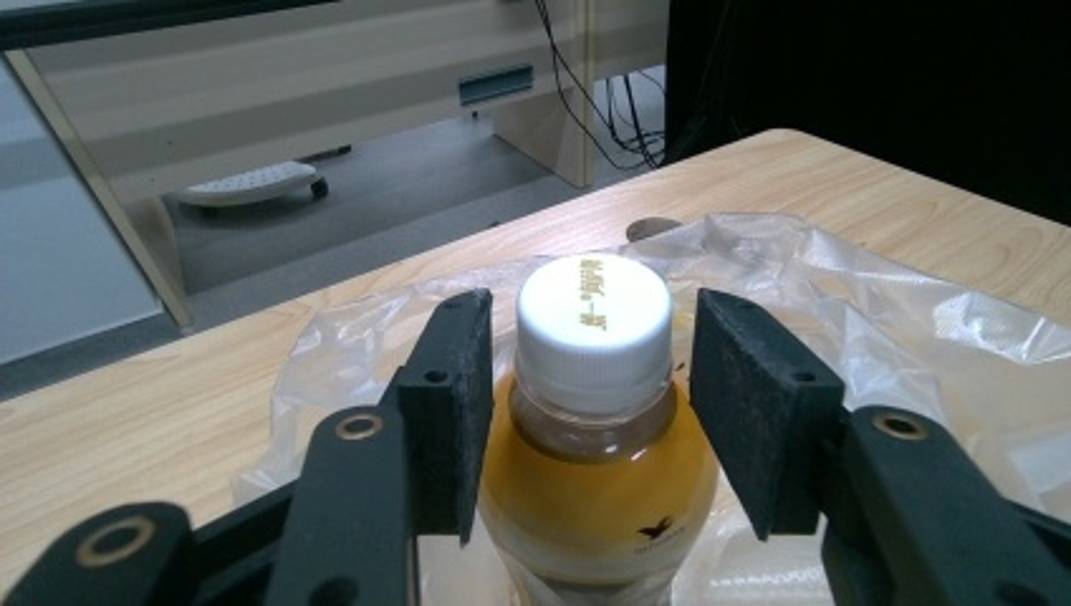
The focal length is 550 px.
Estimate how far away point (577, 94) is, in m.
1.56
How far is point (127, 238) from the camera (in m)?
1.14
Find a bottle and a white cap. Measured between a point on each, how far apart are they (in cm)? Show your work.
Bottle: pixel (599, 463), depth: about 10.9 cm
White cap: pixel (592, 301), depth: about 10.3 cm
Difference in the image plane: about 3.2 cm
Depth difference = 10.9 - 10.3 = 0.6 cm
Total distance = sqrt(difference in the image plane^2 + depth difference^2) = sqrt(3.2^2 + 0.6^2) = 3.3 cm
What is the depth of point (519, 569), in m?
0.11
